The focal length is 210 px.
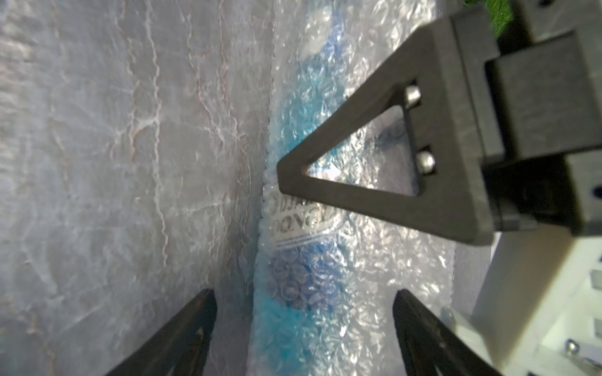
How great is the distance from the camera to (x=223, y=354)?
0.129 m

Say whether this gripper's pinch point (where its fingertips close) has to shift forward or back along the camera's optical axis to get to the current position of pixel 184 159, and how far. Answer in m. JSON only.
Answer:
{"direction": "forward", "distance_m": 0.020}

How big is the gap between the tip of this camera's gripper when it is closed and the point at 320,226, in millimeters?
35

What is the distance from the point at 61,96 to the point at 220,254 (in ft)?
0.322

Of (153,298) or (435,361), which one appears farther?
(153,298)

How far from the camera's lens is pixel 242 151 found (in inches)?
5.26

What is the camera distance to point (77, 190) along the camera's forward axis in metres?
0.092

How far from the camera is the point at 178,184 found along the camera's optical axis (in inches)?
4.46

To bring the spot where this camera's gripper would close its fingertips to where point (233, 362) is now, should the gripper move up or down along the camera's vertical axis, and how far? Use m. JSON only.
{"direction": "down", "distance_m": 0.054}

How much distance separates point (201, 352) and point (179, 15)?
15.3 cm

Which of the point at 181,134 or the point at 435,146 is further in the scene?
the point at 181,134

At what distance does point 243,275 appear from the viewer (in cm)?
13.6

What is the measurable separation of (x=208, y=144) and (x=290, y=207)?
0.059 m

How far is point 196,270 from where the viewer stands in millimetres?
119

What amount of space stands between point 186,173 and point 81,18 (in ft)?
0.241

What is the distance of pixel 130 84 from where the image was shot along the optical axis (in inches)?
3.98

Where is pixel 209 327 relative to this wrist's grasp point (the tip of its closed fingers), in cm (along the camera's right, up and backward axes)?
(-4.2, -1.0, 0.0)

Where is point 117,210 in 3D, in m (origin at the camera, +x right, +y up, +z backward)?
(-0.087, -0.011, -0.099)

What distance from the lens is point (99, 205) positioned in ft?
0.315

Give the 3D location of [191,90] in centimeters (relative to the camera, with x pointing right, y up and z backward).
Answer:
(-6.0, 4.8, -11.6)

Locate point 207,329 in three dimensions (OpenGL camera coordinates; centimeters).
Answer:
(-4.1, -6.0, -9.3)

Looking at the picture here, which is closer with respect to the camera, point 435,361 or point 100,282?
point 435,361

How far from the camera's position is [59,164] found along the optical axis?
8.8cm

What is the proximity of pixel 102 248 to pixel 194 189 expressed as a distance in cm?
4.6

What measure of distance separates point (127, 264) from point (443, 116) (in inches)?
5.61
